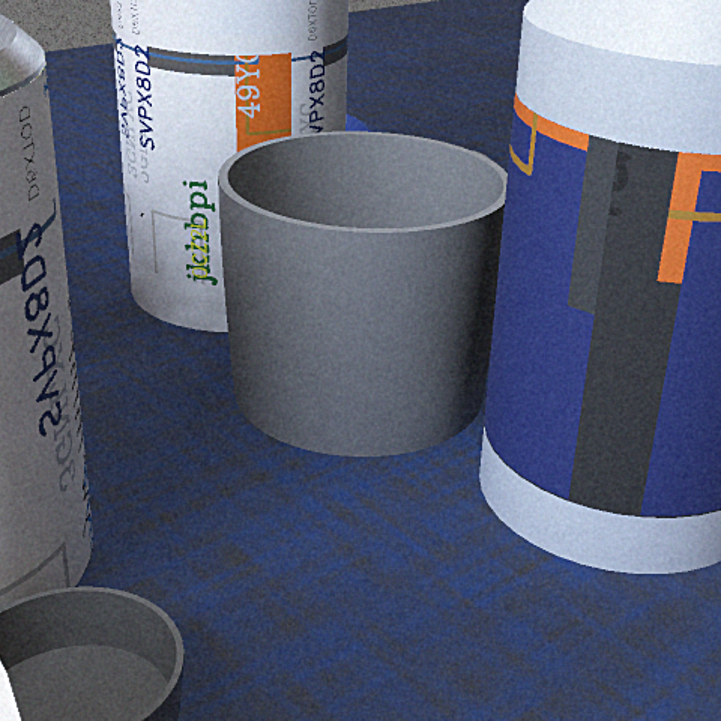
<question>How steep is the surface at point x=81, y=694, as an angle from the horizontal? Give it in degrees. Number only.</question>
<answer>0</answer>
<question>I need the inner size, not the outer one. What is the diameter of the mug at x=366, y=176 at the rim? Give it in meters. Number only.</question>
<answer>0.068</answer>
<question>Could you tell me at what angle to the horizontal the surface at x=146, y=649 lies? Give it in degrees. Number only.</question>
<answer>82</answer>
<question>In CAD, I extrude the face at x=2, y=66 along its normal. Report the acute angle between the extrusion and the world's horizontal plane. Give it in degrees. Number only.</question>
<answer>45</answer>
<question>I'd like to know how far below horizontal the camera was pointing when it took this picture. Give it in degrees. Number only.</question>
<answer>29</answer>
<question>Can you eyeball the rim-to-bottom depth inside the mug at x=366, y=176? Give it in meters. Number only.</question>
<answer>0.057</answer>
